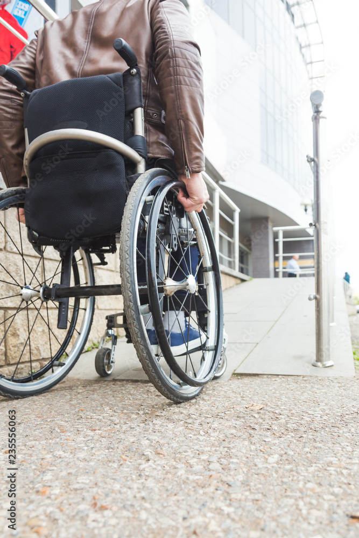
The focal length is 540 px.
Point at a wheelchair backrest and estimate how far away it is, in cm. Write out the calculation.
Pixel: (78, 163)
Edges: (70, 239), (86, 78)
Size in pixels = √((86 − 70)² + (239 − 78)²) = 162 px
True size ≈ 42.8 cm
Depth = focal length × true size / size in pixels = 540 × 42.8 / 162 = 142.7 cm
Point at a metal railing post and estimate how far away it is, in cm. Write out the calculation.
Pixel: (319, 247)
Edges: (315, 90), (324, 365)
Size in pixels = √((324 − 315)² + (365 − 90)²) = 275 px
True size ≈ 101.7 cm
Depth = focal length × true size / size in pixels = 540 × 101.7 / 275 = 199.7 cm
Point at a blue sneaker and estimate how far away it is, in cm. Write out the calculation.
Pixel: (188, 337)
Edges: (170, 345), (204, 334)
Size in pixels = √((204 − 170)² + (345 − 334)²) = 36 px
True size ≈ 11.0 cm
Depth = focal length × true size / size in pixels = 540 × 11.0 / 36 = 165.0 cm
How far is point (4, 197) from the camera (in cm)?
150.0
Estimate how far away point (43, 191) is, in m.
1.452
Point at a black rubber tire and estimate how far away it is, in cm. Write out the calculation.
Pixel: (132, 288)
Edges: (137, 179), (166, 397)
Size in pixels = √((166 − 137)² + (397 − 179)²) = 220 px
True size ≈ 53.7 cm
Depth = focal length × true size / size in pixels = 540 × 53.7 / 220 = 131.8 cm
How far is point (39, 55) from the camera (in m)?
1.626
